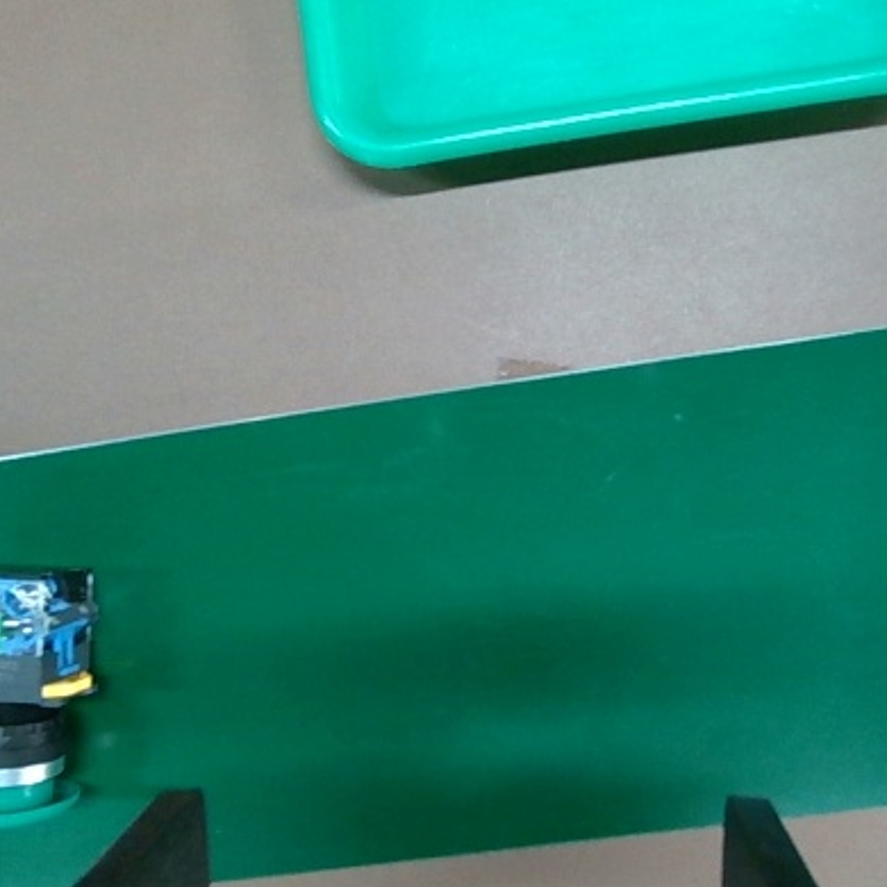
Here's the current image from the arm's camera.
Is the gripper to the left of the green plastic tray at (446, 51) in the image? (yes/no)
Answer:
no
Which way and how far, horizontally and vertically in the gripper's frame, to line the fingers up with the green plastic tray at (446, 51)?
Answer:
Left 2.0 cm, up 21.0 cm.
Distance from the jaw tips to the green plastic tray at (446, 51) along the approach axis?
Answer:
About 20.0 cm.
